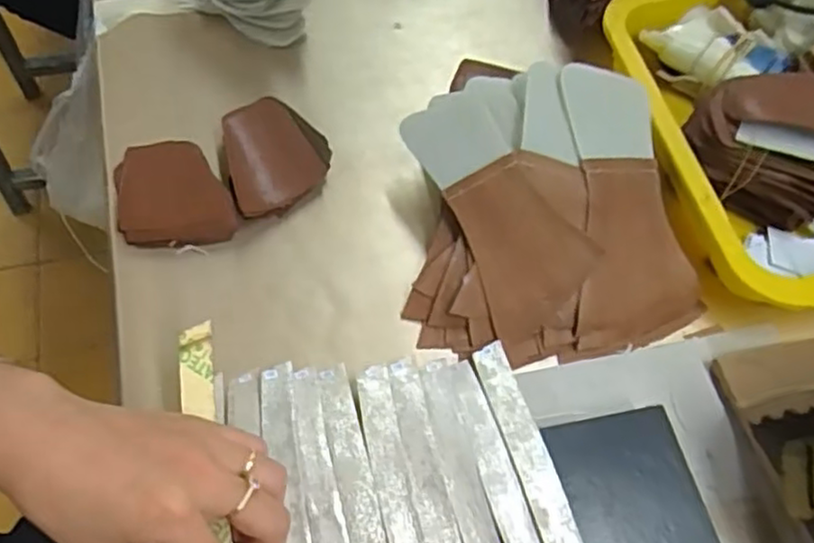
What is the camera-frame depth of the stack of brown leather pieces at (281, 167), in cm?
46.8
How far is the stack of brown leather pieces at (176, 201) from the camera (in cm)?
46.4
